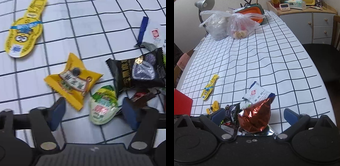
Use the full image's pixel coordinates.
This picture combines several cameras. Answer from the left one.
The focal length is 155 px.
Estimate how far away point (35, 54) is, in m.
0.206
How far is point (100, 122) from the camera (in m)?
0.167
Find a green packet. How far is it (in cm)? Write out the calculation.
Pixel: (102, 104)
Endpoints: (89, 108), (117, 101)
Size in pixels = √((117 − 89)² + (108 − 101)²) = 29 px
Physical size ≈ 3.4 cm
Distance = focal length × physical size ÷ size in pixels = 155 × 3.4 ÷ 29 = 18.2 cm
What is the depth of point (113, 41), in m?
0.232
